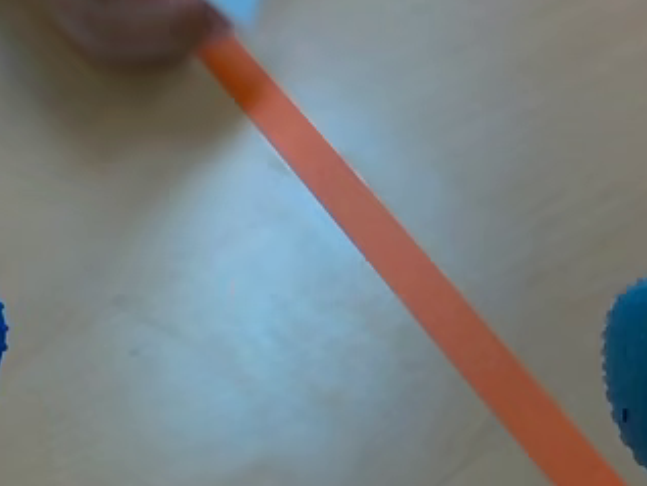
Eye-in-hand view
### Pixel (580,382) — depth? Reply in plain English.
About 274 millimeters.

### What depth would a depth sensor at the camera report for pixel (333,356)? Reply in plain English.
Estimated at 272 millimeters.

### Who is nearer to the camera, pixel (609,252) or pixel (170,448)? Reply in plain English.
Pixel (170,448) is closer to the camera.

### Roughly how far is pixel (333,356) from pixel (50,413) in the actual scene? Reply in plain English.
Just about 96 millimeters.

